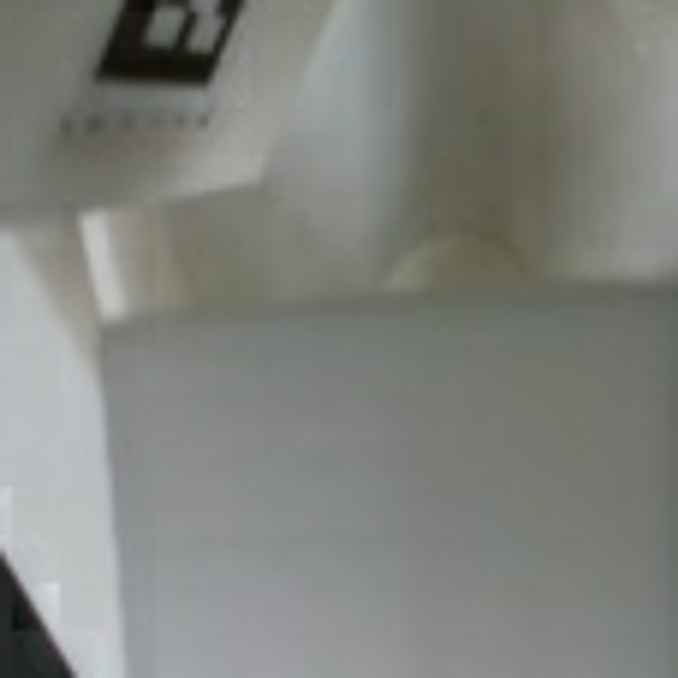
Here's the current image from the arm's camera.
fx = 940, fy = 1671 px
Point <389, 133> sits 14 centimetres from the camera.
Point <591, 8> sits 13 centimetres from the camera.
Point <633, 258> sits 13 centimetres from the camera.
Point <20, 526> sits 13 centimetres from the camera.
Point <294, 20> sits 11 centimetres from the camera.
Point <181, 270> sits 14 centimetres from the camera.
